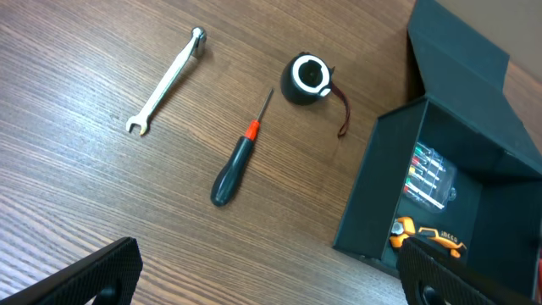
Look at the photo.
Should the hand be moved left or right to match up with the red-handled screwdriver? Tell me briefly.
=> Relative to the end effector, the red-handled screwdriver falls on the left.
How far into the scene is the red-handled screwdriver, counting from the camera? Tell me briefly.
=> Relative to the camera, the red-handled screwdriver sits at a depth of 281 mm.
